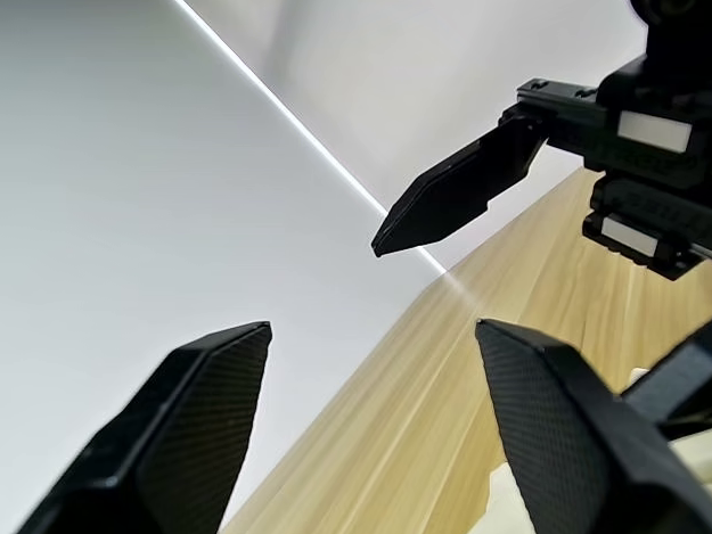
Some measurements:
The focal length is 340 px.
> What is the depth value of the point at (66, 85) (inches)?
31.8 inches
> Give me the depth of the point at (682, 125). Answer in inches.
3.5 inches
> ok so the point at (485, 248) and the point at (496, 178), which one is further away from the camera in this shot
the point at (485, 248)
> The point at (58, 115) and the point at (39, 231): which of them is farther from the lens?
the point at (58, 115)
